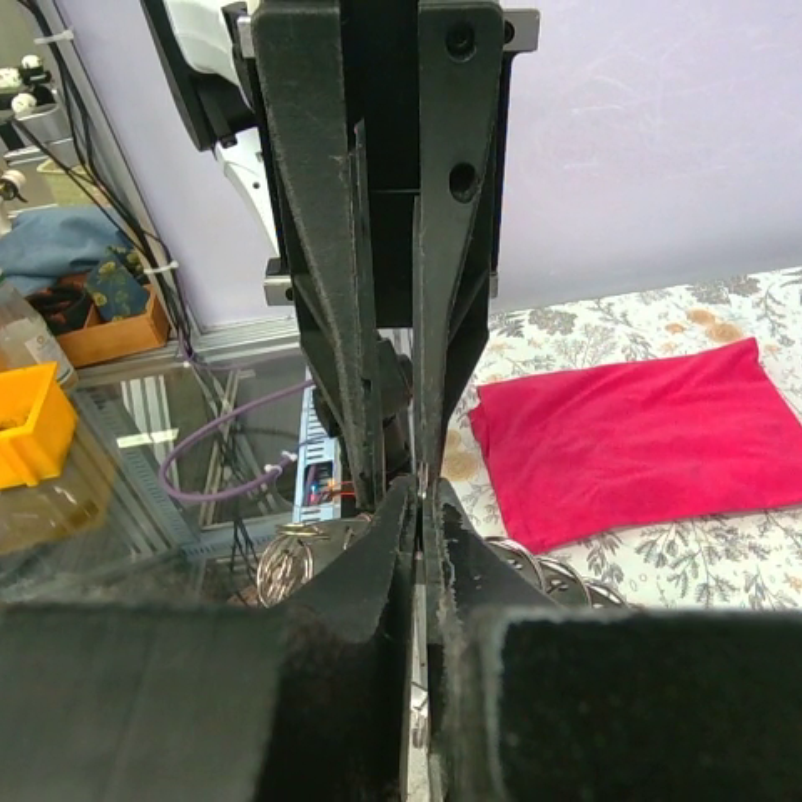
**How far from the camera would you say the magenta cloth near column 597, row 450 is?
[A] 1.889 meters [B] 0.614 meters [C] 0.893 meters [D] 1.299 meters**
B

